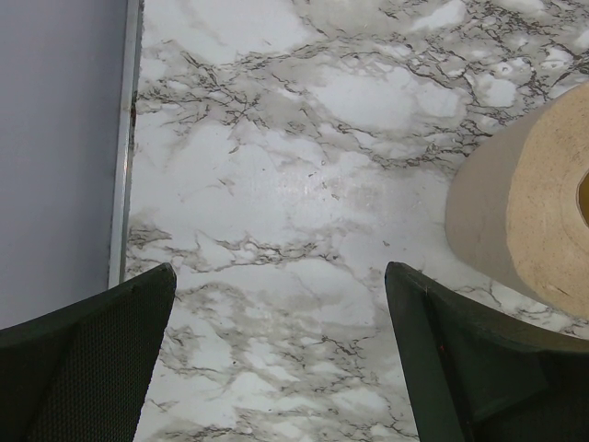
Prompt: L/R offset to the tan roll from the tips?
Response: Probably 110 millimetres to the right.

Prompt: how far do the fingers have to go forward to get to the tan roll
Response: 32 millimetres more.

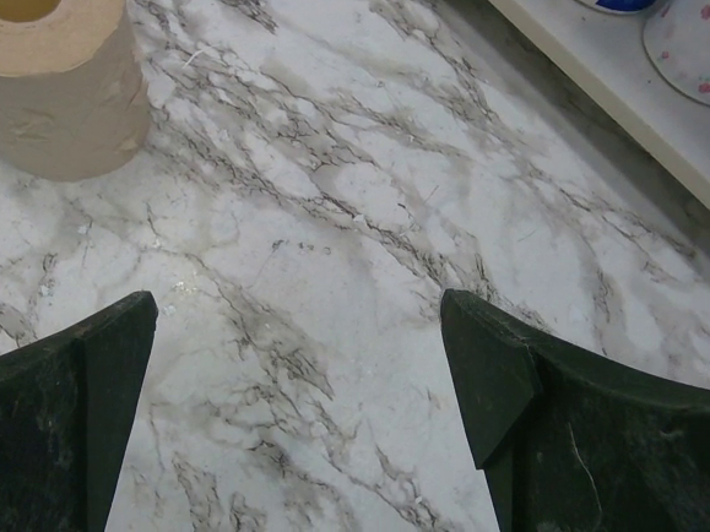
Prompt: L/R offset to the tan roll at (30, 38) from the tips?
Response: Probably 143 millimetres to the left.

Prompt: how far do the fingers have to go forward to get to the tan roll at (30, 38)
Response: 163 millimetres more.

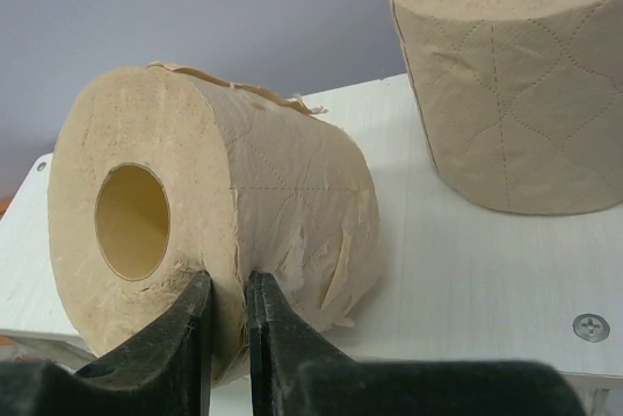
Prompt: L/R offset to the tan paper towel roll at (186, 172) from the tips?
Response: Probably 13 millimetres to the left.

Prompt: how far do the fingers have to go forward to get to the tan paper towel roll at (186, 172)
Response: 17 millimetres more.

